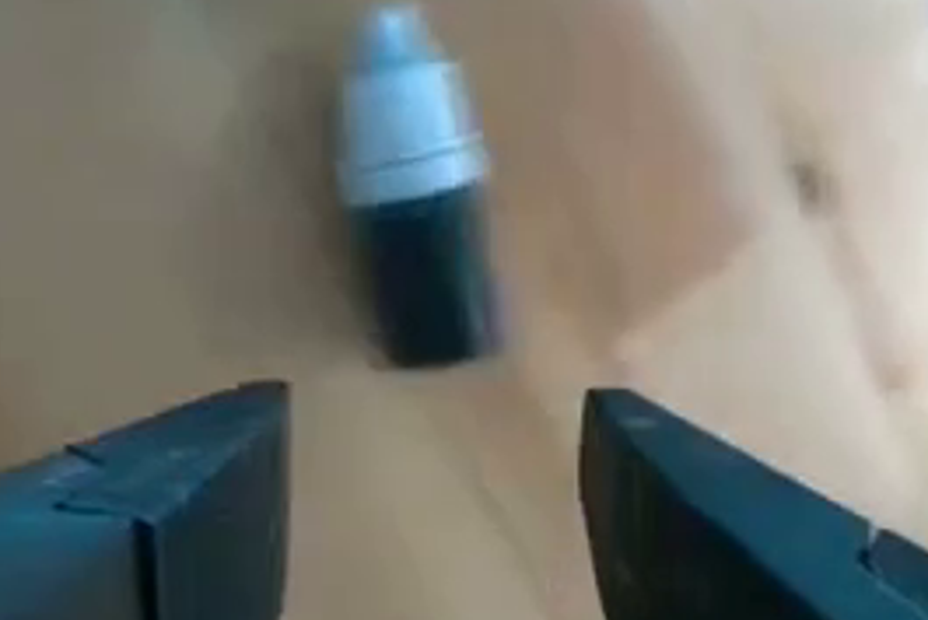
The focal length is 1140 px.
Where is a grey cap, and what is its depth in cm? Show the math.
Location: (411, 124)
Edges: (413, 12), (413, 197)
Size in the image = 197 - 12 = 185 px
Real size ~ 2.9 cm
Distance from the camera = focal length * real size / size in the image = 1140 * 2.9 / 185 = 17.9 cm
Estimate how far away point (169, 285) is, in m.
0.160
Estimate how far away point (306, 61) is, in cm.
16.7
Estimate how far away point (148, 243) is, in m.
0.159
